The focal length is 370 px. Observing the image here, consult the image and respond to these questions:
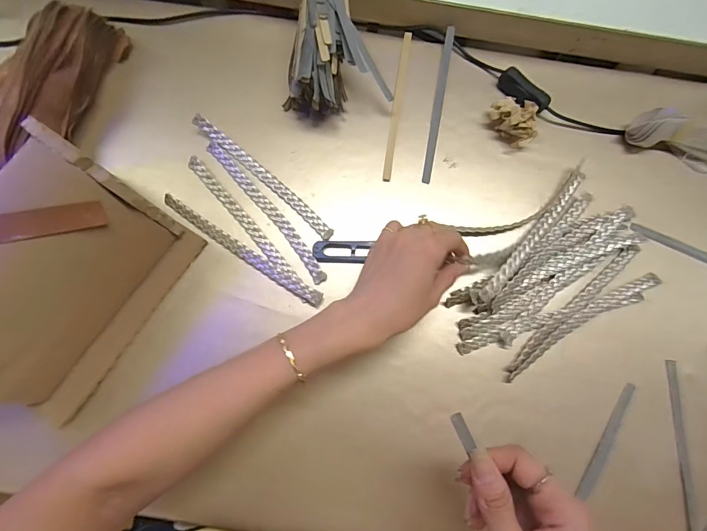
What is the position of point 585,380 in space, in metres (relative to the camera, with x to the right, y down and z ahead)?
(0.221, 0.110, 0.352)

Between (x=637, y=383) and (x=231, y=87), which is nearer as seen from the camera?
(x=637, y=383)

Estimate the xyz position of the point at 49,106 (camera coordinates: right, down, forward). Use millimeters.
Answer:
(-296, -154, 359)

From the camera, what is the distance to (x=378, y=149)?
40.2 cm

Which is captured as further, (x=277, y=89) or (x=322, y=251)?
(x=277, y=89)

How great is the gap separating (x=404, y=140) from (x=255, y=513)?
1.271 ft

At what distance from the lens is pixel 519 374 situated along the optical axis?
1.145 ft

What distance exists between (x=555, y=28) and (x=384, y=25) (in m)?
0.191

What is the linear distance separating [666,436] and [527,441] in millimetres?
133

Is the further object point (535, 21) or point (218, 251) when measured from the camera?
point (535, 21)

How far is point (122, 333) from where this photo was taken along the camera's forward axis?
0.347 m

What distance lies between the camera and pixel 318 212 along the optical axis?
0.384 meters

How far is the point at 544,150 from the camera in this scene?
405mm

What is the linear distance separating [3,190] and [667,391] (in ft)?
1.933

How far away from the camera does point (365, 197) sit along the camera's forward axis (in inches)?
15.37

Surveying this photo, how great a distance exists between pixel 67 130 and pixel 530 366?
1.688 feet

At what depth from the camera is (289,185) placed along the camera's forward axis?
1.274ft

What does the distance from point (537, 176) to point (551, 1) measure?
200 millimetres

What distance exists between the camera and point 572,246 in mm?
374

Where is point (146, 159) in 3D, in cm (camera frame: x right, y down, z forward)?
(-21.9, -11.2, 39.0)
